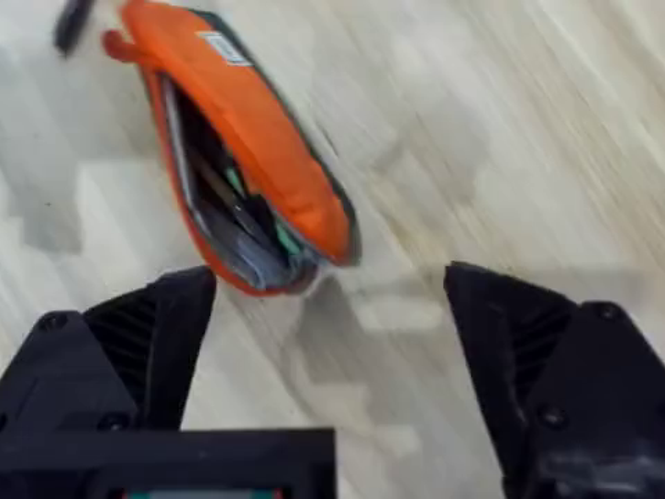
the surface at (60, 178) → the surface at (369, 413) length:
32 cm.
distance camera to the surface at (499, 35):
38 cm.
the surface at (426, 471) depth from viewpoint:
38 cm.
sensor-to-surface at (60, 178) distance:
42 cm.
